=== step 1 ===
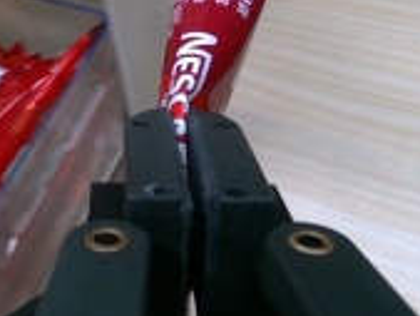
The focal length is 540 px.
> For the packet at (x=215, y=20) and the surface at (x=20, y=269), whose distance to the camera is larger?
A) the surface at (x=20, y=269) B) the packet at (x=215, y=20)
A
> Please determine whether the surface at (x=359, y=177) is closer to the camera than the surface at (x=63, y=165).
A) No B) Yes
A
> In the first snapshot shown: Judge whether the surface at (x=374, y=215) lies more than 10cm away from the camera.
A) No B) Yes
B
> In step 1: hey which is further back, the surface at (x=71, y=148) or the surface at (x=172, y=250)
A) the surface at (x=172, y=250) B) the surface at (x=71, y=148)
B
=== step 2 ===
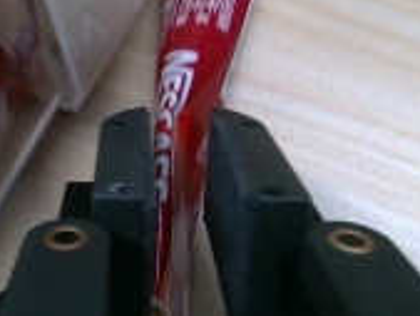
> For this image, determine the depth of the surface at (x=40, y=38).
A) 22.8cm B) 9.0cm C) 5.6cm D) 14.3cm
B
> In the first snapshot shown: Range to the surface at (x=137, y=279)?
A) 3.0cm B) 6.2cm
B
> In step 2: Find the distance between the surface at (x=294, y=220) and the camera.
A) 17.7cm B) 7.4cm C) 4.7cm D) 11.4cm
B
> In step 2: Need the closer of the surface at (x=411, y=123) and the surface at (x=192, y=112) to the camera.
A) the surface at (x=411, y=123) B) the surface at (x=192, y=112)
B
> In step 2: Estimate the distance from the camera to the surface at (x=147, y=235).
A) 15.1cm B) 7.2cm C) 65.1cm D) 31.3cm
B
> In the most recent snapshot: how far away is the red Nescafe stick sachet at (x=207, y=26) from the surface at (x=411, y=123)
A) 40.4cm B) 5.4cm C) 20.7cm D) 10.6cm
B
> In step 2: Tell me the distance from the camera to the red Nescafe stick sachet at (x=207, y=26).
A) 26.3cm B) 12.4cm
B
